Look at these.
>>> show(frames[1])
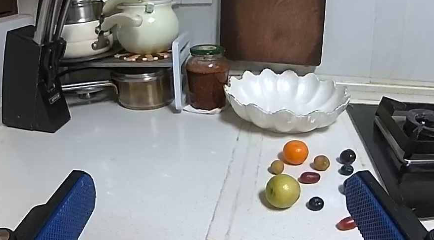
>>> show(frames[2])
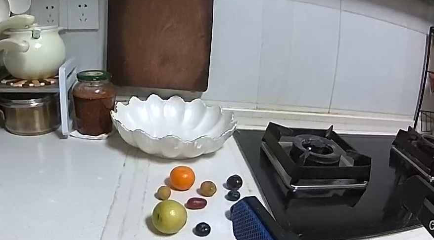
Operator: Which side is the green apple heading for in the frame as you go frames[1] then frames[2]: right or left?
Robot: left
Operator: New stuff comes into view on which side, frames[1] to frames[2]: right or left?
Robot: right
